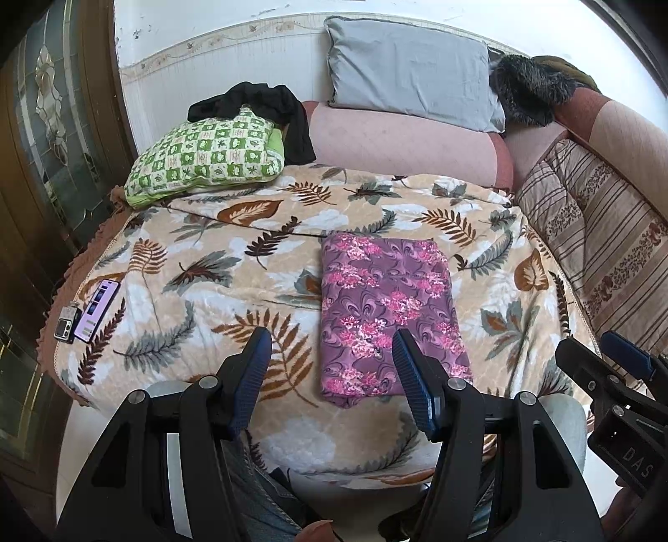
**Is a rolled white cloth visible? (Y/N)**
N

**Do you have the green checked pillow in sight? (Y/N)**
Y

**Do you have the black garment in sight? (Y/N)**
Y

**Which has the larger distance to the camera, pixel column 212, row 139 or the purple floral cloth?**
My answer is pixel column 212, row 139.

**Compared with pixel column 502, row 433, is pixel column 355, row 97 farther from the camera? (Y/N)**
Y

